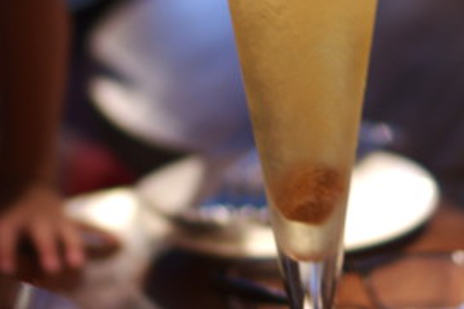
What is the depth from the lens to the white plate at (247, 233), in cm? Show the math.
Edge pixels: (139, 201), (439, 192)
Actual size across the line of sight ≈ 17.3 cm
Size in pixels = √((439 − 139)² + (201 − 192)²) = 300 px
Focal length ≈ 1390 px
Distance = focal length × actual size ÷ size in pixels = 1390 × 17.3 ÷ 300 = 80.2 cm
